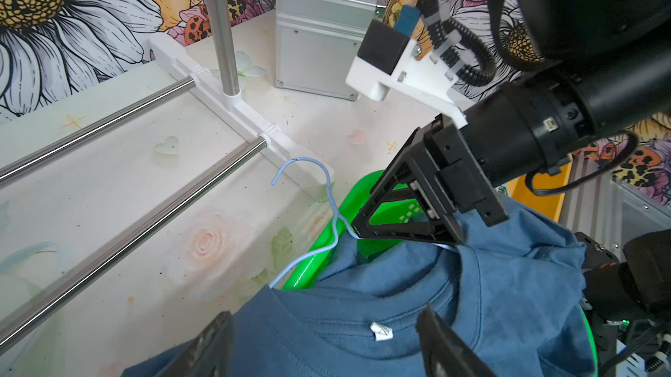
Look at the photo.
<question>how far are the fingertips from the slate blue t-shirt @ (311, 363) (inches)? A rough figure will do.</question>
<answer>That's about 3 in.</answer>
